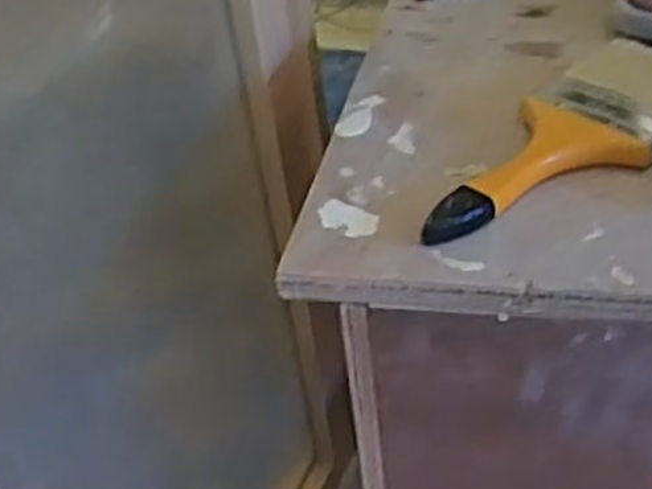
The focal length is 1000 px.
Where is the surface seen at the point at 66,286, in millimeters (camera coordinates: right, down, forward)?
(-163, 27, 636)

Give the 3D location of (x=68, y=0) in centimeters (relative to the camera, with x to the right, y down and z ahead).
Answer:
(-14.9, -14.0, 60.3)

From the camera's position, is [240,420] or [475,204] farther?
[240,420]

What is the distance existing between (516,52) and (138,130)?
0.874ft

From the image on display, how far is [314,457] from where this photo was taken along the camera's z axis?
1.008m

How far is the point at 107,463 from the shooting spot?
710 mm

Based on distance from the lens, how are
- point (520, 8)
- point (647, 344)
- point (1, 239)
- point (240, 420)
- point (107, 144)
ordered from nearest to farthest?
point (647, 344) < point (1, 239) < point (107, 144) < point (520, 8) < point (240, 420)

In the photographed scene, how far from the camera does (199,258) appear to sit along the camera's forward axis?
79.3cm

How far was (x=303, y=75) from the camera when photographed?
0.826m

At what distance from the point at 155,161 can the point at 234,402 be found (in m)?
0.262

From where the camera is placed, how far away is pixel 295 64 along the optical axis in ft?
2.681

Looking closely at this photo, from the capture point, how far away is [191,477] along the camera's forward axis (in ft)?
2.692

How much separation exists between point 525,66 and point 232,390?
1.246ft

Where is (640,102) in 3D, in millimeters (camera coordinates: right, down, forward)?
(192, -85, 619)

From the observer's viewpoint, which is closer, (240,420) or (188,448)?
(188,448)

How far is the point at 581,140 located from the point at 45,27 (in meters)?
0.313

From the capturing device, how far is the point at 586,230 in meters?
0.546

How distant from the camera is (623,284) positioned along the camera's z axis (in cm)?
50.8

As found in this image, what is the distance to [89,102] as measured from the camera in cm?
63.6

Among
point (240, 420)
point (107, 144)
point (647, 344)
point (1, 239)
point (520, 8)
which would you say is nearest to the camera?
point (647, 344)

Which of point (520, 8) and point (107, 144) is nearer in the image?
point (107, 144)

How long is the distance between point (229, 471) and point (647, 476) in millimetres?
412

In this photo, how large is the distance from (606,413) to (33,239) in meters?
0.347
